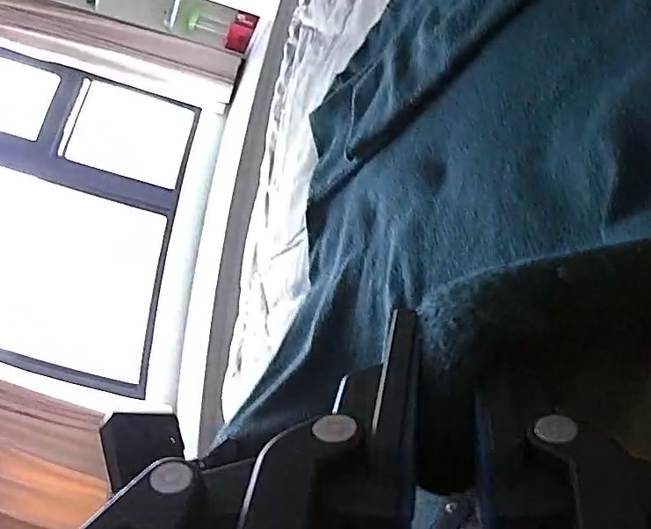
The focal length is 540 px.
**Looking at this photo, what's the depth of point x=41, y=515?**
1.890 m.

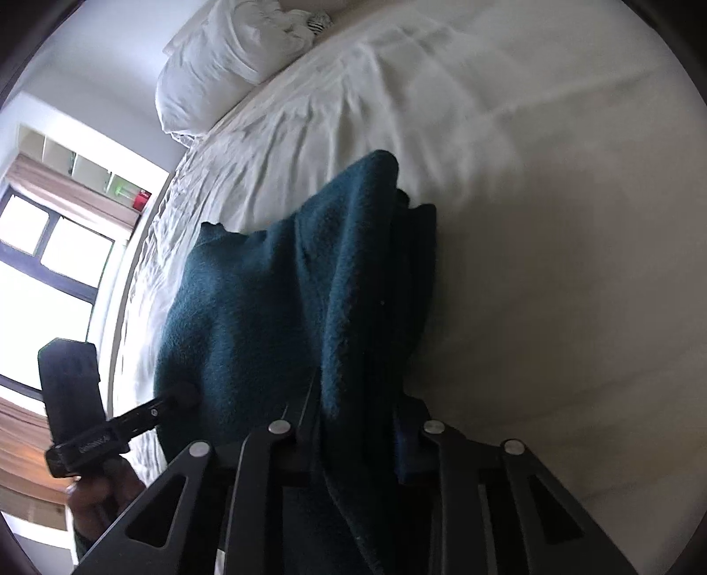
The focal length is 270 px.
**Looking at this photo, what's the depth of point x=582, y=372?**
0.083 m.

